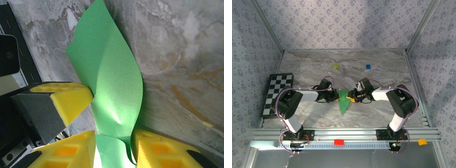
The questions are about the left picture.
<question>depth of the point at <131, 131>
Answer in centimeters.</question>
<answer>10.0 cm</answer>
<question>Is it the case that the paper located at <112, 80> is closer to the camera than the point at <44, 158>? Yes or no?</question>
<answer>no</answer>
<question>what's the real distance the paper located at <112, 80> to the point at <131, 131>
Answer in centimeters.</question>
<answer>3.9 cm</answer>
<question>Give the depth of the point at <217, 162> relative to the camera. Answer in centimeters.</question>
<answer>6.3 cm</answer>
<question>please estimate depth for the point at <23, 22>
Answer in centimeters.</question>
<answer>31.3 cm</answer>
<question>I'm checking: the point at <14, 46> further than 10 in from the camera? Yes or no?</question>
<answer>no</answer>
